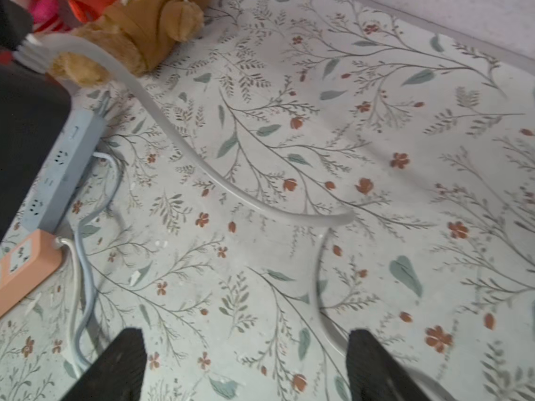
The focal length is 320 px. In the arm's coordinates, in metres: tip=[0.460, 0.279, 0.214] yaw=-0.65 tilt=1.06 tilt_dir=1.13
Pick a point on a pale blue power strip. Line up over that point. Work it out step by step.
Pale blue power strip: pixel (68, 160)
Where the gripper would land: (332, 370)
Error right in the image ~ -0.326 m
Error up in the image ~ 0.232 m
Image right, in the arm's axes = (cos(yaw), sin(yaw)) = (cos(-0.65), sin(-0.65)) = (0.796, -0.605)
Image up, in the arm's axes = (-sin(yaw), cos(yaw)) = (0.605, 0.796)
Move = error right * image right + error up * image up = -0.326 * (0.796, -0.605) + 0.232 * (0.605, 0.796) = (-0.119, 0.382) m
Target = tip + move = (0.460, 0.279) + (-0.119, 0.382) = (0.341, 0.661) m
Length of the move = sqrt((-0.119)**2 + 0.382**2) = 0.400 m
Lined up before moving (within 0.02 m)? 0.400 >= 0.02, so no
